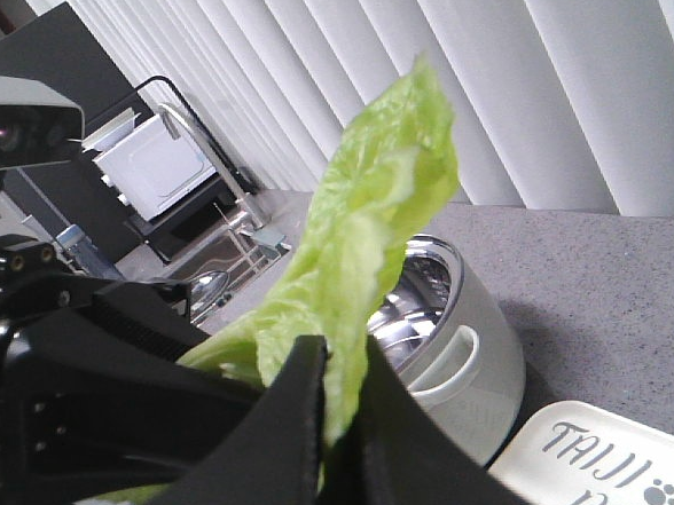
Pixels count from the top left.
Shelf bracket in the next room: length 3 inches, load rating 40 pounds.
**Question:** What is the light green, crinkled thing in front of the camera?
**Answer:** It looks like a piece of leafy lettuce.

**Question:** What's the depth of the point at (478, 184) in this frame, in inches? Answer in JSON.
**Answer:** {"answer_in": 32.8}

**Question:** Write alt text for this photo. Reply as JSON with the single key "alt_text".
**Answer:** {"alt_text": "A black gripper holds a green leaf near a metal-lined pot on a grey speckled counter, with a sink in the background."}

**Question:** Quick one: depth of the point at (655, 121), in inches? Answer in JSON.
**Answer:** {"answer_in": 21.6}

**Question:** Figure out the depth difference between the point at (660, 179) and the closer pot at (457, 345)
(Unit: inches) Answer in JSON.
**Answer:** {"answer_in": 6.4}

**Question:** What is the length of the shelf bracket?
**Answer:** 3 inches

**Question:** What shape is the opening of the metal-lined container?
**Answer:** Round

